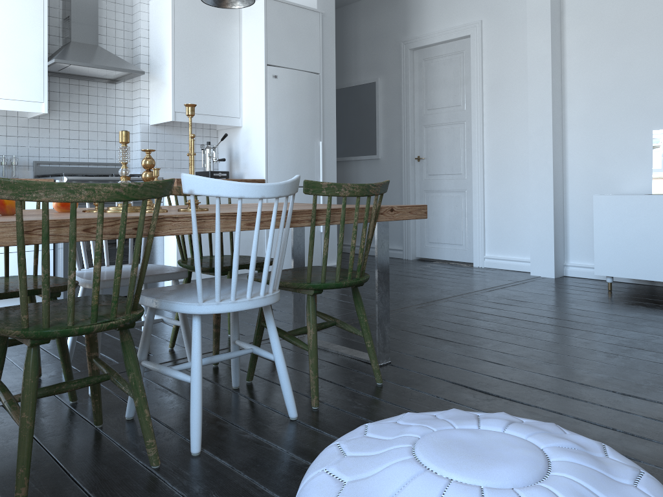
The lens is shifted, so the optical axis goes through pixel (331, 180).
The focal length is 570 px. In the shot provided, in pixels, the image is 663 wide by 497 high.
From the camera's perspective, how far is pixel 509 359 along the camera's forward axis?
2.62 m

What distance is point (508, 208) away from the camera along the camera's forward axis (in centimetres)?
550

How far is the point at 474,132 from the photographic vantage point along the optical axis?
18.8ft

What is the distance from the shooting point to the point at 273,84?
4.66 meters

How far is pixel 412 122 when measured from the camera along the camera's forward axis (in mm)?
6384

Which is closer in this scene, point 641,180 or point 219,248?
point 219,248

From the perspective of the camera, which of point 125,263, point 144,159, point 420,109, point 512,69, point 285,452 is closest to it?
point 285,452

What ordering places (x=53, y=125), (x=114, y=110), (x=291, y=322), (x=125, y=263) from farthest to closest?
(x=114, y=110)
(x=53, y=125)
(x=125, y=263)
(x=291, y=322)

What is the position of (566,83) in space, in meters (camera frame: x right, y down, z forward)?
(2.10, -0.86, 5.09)

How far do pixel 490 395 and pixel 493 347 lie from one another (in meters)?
0.67

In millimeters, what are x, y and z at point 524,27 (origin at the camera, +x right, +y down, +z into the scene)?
(1824, -1445, 5381)

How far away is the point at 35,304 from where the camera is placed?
5.78 feet

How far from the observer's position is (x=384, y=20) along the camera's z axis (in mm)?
6674

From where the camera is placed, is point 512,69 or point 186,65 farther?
point 512,69

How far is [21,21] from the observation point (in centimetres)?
381

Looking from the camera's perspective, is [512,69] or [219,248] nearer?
[219,248]

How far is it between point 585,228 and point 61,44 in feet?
14.9

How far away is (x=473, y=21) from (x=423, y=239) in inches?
93.6

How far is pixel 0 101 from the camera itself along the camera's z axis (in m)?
3.72

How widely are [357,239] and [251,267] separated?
5.22 meters

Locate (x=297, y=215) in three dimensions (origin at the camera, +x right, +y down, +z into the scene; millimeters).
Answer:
(-122, 127, 2045)

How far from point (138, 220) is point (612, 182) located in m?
4.30

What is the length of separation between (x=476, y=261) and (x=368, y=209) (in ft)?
12.5
